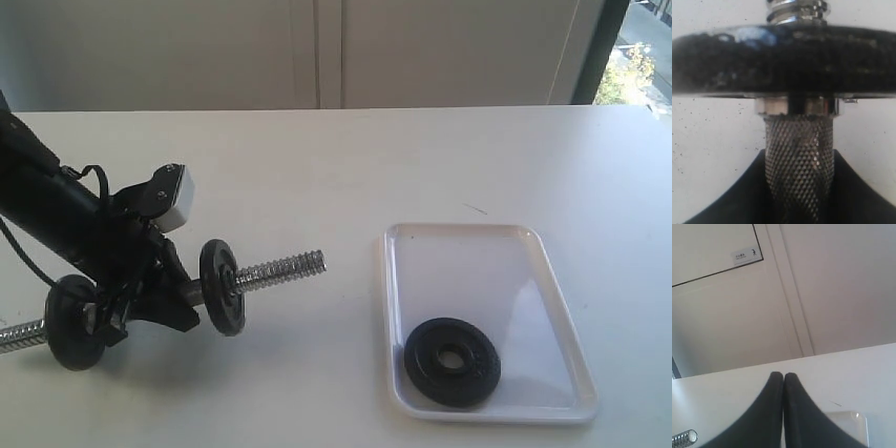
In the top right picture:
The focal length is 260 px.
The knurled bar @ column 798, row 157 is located 41 millimeters from the end effector's fingertips.
